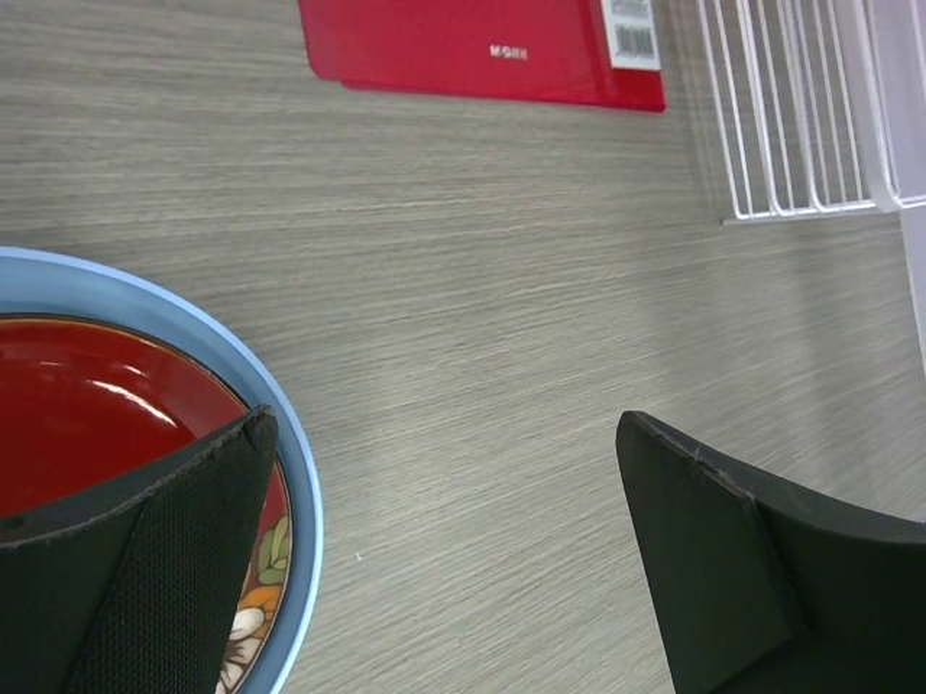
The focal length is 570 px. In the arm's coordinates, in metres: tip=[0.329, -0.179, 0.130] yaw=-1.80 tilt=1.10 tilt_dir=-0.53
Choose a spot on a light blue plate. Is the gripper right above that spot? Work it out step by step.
Light blue plate: at (39, 282)
Spot straight below the gripper: (319, 424)
Gap right in the picture ≈ -0.099 m
Gap up in the picture ≈ 0.043 m
Picture right, in the arm's axes = (cos(yaw), sin(yaw)) = (cos(-1.80), sin(-1.80)) = (-0.227, -0.974)
Picture up, in the arm's axes = (-sin(yaw), cos(yaw)) = (0.974, -0.227)
Move = gap right × picture right + gap up × picture up = -0.099 × (-0.227, -0.974) + 0.043 × (0.974, -0.227) = (0.064, 0.087) m
New position = tip + move = (0.329, -0.179) + (0.064, 0.087) = (0.393, -0.092) m
Distance to move = √(0.064² + 0.087²) = 0.108 m
Lined up (within 0.02 m)? 0.108 ≥ 0.02, so no
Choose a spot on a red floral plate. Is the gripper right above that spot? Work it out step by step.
Red floral plate: at (94, 386)
Spot straight below the gripper: (319, 424)
Gap right in the picture ≈ -0.083 m
Gap up in the picture ≈ 0.011 m
Picture right, in the arm's axes = (cos(yaw), sin(yaw)) = (cos(-1.80), sin(-1.80)) = (-0.227, -0.974)
Picture up, in the arm's axes = (-sin(yaw), cos(yaw)) = (0.974, -0.227)
Move = gap right × picture right + gap up × picture up = -0.083 × (-0.227, -0.974) + 0.011 × (0.974, -0.227) = (0.030, 0.078) m
New position = tip + move = (0.329, -0.179) + (0.030, 0.078) = (0.359, -0.101) m
Distance to move = √(0.030² + 0.078²) = 0.084 m
Lined up (within 0.02 m)? 0.084 ≥ 0.02, so no
